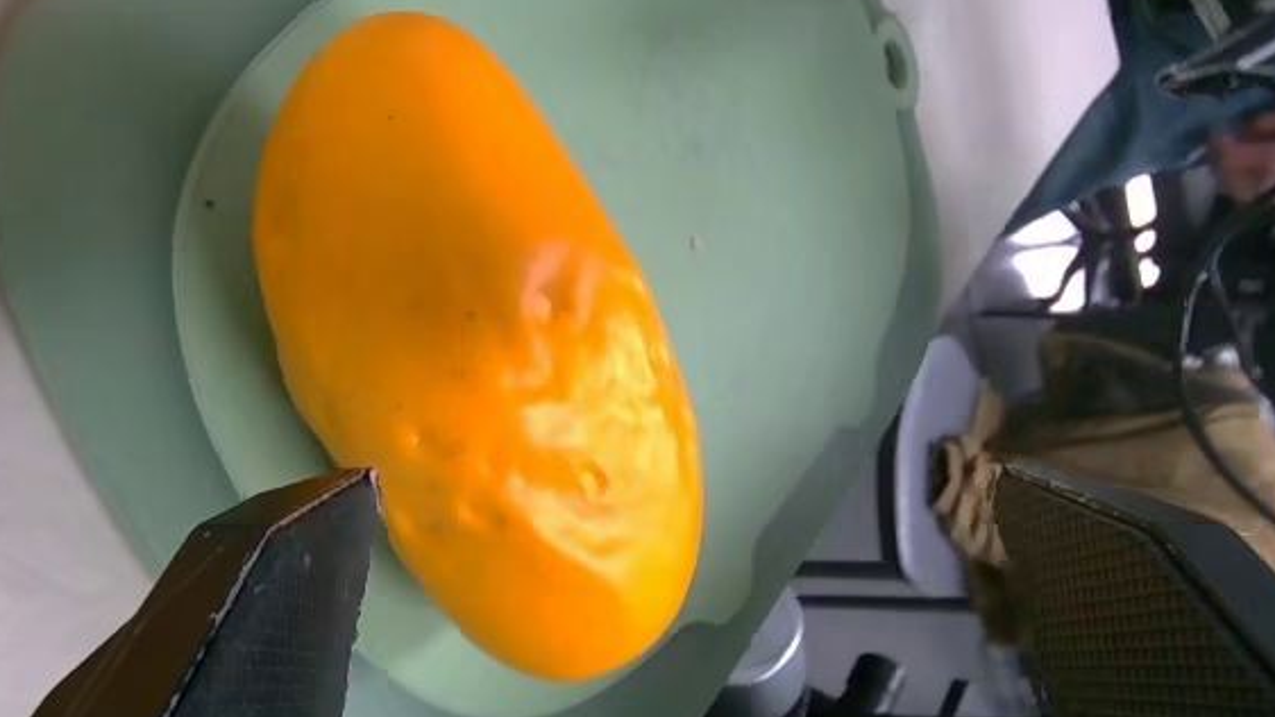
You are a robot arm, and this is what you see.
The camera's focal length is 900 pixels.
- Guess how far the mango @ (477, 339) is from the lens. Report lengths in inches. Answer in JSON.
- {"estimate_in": 5}
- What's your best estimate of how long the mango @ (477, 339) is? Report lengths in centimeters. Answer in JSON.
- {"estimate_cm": 10}
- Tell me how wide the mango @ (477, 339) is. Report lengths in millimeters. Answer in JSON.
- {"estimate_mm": 55}
